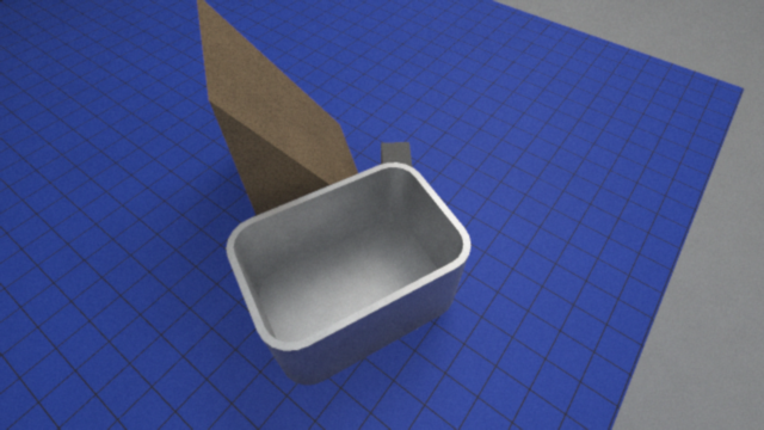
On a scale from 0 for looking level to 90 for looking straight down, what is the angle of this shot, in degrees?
54°
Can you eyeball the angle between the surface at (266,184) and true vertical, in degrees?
0°
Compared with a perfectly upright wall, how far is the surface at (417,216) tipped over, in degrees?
0°
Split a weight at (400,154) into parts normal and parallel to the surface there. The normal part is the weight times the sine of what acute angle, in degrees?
90°
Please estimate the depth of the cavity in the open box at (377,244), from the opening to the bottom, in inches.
2.5 in
